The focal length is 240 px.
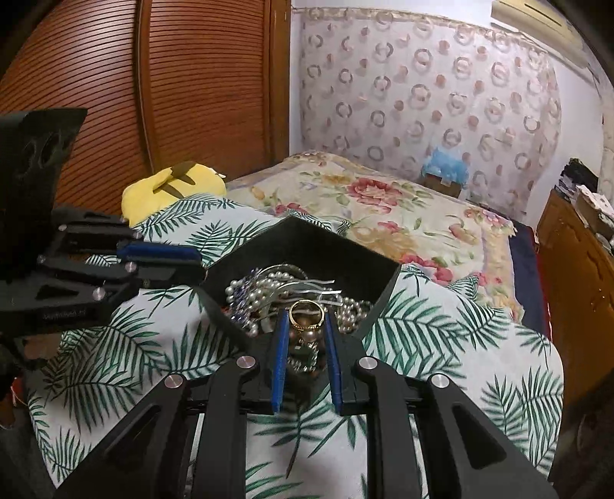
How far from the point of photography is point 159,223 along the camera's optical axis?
0.35 metres

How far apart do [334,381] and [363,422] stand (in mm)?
111

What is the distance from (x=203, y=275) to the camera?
14.2 cm

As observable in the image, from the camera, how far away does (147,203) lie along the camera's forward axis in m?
0.54

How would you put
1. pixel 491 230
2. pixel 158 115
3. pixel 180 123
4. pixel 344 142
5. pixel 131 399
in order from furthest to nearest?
pixel 344 142 → pixel 491 230 → pixel 180 123 → pixel 158 115 → pixel 131 399

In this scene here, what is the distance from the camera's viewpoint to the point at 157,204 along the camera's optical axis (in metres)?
0.56

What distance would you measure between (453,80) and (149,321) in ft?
6.93

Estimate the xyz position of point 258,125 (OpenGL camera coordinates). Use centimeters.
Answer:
(-25.8, 73.2, -113.0)

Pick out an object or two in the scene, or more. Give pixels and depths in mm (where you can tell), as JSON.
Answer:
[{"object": "floral bedspread", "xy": [384, 207], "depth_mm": 964}, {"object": "gold ring", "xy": [306, 315]}, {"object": "yellow plush toy", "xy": [173, 188], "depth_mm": 623}]

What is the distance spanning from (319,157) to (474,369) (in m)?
1.35

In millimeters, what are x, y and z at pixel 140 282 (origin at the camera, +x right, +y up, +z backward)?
(-92, -13, -107)

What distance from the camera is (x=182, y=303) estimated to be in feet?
0.75

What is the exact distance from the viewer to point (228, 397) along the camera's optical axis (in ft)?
0.20

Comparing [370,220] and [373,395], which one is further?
[370,220]

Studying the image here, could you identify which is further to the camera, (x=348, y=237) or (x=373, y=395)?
(x=348, y=237)

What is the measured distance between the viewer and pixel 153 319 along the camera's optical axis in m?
0.21

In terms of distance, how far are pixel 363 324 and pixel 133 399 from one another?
0.688 ft

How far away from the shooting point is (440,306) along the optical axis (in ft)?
0.71
